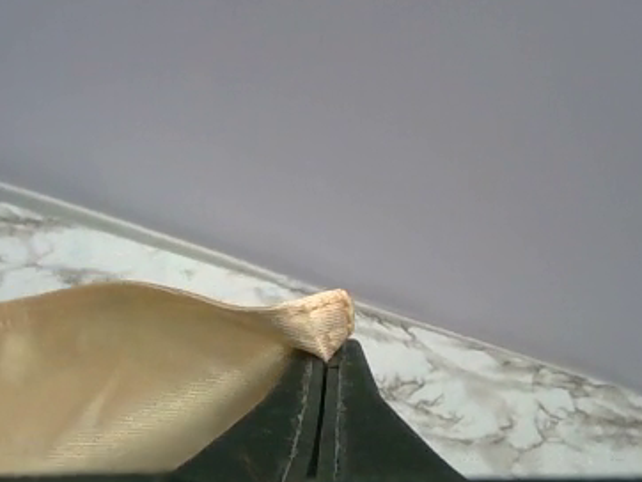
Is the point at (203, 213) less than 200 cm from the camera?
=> yes
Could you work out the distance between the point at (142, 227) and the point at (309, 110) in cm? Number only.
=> 32.9
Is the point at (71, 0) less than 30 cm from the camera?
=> no
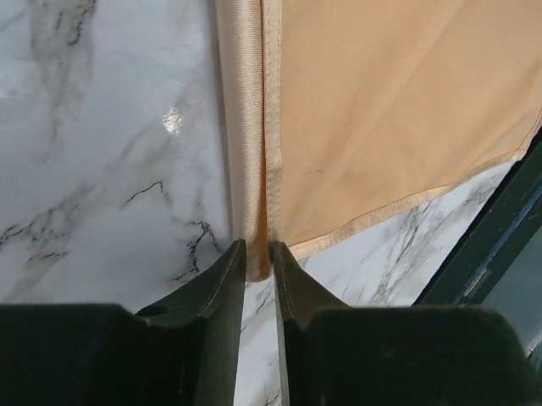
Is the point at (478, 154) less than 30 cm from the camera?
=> yes
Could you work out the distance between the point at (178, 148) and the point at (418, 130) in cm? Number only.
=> 13.5
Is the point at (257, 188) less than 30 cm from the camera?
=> yes
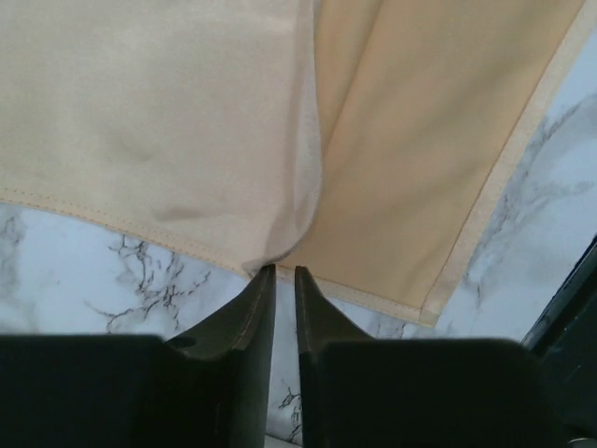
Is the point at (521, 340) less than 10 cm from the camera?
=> no
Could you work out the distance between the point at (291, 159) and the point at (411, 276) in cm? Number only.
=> 8.2
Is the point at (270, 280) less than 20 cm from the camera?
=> yes
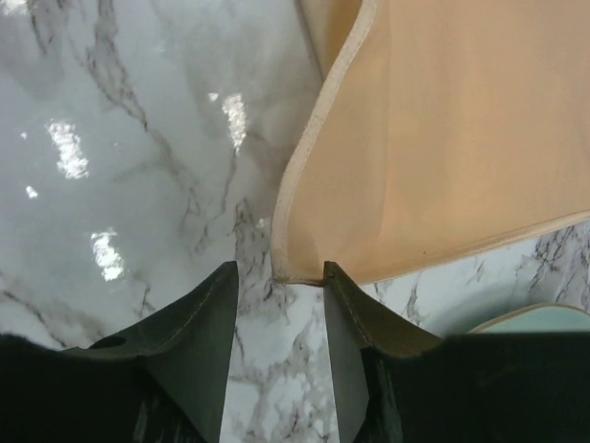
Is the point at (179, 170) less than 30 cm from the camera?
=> yes
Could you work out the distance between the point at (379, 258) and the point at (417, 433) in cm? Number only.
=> 15.9
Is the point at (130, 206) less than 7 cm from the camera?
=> no
